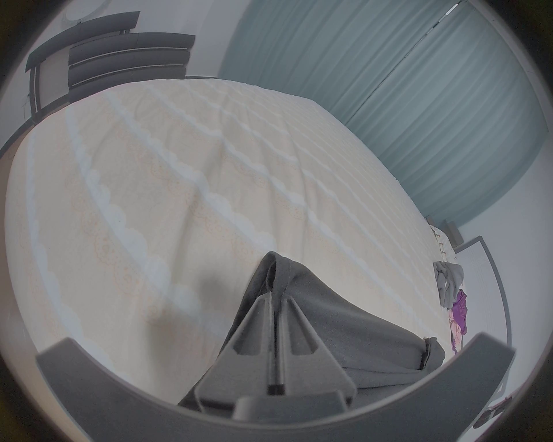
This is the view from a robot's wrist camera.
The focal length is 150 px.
Estimate the true distance between the spot at pixel (175,262) and the spot at pixel (377,219). Report lengths in metres. Roughly is fine. Format: JSON
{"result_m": 0.37}
how far away is the spot at pixel (332,269) from the camera in this shot
Report lengths in metres. Roughly is fine. Format: JSON
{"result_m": 0.16}
I need to know which of the spot at pixel (373,158) and the spot at pixel (277,121) is farther from the camera. Format: JSON
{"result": "spot at pixel (373,158)"}
Let me know the depth of the spot at pixel (175,262). Report lengths in metres. Roughly is fine. Format: JSON
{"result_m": 0.09}
